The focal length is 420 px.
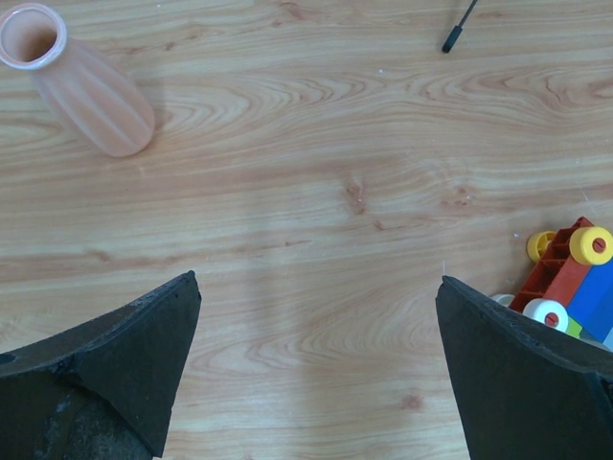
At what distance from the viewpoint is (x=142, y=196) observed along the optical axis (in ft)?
1.133

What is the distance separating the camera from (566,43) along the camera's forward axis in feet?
1.216

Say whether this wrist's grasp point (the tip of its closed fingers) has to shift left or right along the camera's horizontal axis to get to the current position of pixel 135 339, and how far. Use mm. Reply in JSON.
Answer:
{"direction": "left", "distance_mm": 44}

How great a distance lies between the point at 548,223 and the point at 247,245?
0.253 meters

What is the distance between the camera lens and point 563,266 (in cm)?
28.6

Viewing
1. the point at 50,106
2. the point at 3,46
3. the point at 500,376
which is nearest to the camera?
the point at 500,376

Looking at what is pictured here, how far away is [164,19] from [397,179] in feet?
0.823

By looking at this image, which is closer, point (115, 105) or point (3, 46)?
point (3, 46)

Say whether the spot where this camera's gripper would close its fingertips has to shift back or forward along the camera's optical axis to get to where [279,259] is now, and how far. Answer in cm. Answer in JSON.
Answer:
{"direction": "forward", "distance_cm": 18.8}

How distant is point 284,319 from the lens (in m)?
0.328

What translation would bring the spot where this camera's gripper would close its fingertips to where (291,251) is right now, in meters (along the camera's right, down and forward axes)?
(-0.016, -0.001, 0.189)

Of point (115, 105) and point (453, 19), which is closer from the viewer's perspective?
point (115, 105)

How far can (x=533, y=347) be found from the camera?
8.3cm

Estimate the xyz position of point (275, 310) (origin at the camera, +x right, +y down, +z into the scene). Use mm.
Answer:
(-24, 64, 330)

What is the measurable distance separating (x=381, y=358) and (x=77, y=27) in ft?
1.269

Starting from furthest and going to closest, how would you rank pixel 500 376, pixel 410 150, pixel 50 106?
pixel 410 150 → pixel 50 106 → pixel 500 376

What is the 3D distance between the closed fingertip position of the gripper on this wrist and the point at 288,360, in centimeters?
19.4

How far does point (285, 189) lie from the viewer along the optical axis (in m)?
0.347

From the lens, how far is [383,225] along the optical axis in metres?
0.342

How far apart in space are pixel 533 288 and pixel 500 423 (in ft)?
0.809

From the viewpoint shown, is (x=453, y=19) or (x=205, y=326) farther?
(x=453, y=19)

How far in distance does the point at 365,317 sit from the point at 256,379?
0.321 ft

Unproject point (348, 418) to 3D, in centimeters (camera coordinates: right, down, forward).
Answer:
(3.2, 14.5, 31.5)

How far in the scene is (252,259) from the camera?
13.26 inches

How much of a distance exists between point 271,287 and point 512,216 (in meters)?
0.211

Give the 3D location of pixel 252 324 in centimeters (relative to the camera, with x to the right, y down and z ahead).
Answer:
(-4.2, 7.4, 32.8)

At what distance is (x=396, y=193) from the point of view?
34.6 centimetres
